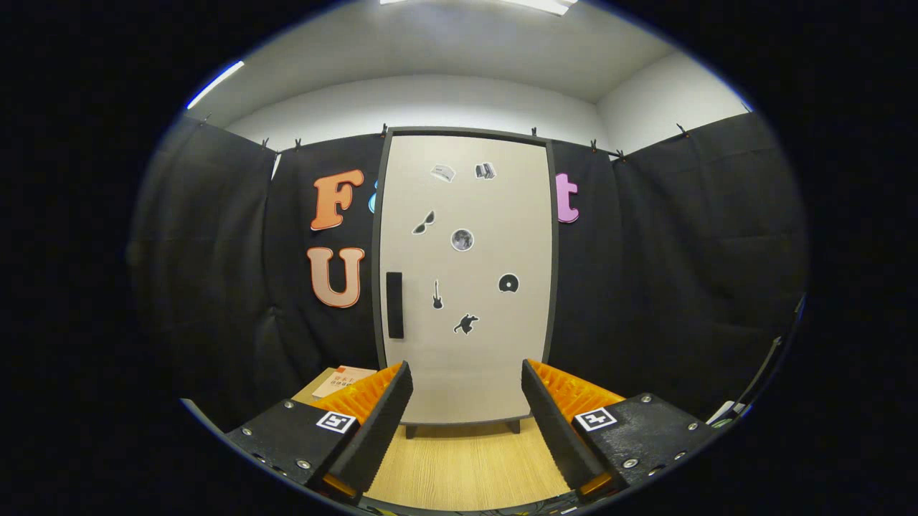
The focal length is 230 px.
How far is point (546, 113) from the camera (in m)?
1.178
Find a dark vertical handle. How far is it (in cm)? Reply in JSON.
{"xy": [394, 304], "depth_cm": 42.2}
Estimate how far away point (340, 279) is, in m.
0.956
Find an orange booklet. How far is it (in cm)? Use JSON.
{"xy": [343, 380], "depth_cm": 70.2}
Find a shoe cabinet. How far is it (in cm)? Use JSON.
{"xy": [465, 279], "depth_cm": 45.0}
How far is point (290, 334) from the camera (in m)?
0.898
